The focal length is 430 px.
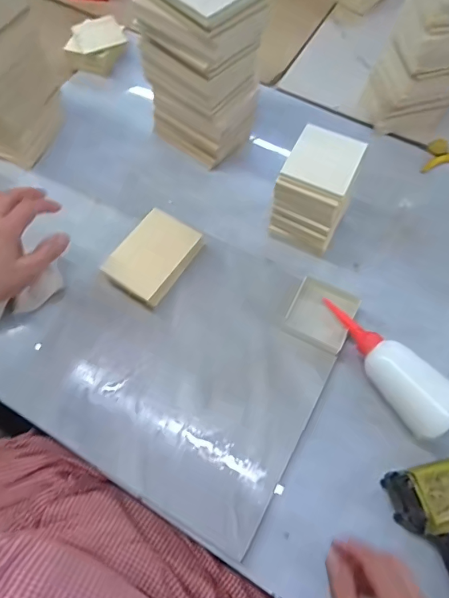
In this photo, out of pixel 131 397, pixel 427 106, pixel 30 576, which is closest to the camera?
pixel 30 576

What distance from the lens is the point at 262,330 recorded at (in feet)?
1.671

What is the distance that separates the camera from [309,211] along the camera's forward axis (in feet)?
1.600

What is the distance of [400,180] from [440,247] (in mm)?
112

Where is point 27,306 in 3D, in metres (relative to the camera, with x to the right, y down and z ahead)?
(-0.241, 0.009, 0.517)

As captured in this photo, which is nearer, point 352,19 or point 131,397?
point 131,397

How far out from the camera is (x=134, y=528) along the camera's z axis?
434 millimetres

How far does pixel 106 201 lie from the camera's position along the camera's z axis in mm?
596

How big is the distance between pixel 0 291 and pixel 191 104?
325mm

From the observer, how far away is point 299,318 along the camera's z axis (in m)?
0.512

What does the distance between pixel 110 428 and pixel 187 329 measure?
13.8 centimetres

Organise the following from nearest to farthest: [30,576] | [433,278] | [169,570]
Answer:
[30,576]
[169,570]
[433,278]

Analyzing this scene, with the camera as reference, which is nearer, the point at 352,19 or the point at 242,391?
the point at 242,391

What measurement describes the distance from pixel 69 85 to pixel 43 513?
63.5 cm

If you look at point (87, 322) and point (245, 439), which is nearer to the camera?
point (245, 439)

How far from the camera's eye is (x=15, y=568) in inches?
10.03

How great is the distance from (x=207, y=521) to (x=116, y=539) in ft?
0.288

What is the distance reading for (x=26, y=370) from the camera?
19.17 inches

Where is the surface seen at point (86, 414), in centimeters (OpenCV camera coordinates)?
(-15.0, 12.5, 46.8)

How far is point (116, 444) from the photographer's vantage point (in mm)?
453

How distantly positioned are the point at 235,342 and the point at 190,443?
121 millimetres

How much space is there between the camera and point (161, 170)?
62.8 cm

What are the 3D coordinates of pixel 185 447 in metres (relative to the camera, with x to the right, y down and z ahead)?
(-0.041, 0.155, 0.455)
